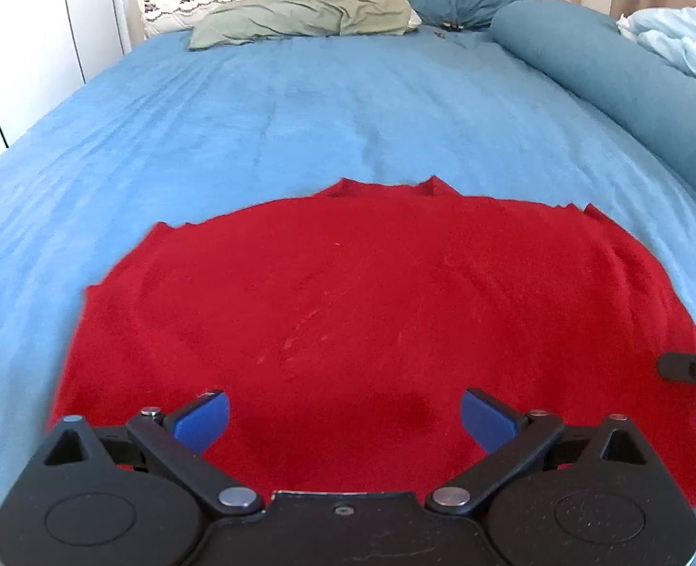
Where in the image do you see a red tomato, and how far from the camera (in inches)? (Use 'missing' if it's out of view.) missing
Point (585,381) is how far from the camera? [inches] About 6 inches
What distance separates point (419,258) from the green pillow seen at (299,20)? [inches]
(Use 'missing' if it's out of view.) About 36 inches
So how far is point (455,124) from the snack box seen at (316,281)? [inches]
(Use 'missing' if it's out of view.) missing
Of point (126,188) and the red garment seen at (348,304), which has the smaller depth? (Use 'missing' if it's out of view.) The red garment seen at (348,304)
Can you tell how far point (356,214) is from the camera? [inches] About 10 inches
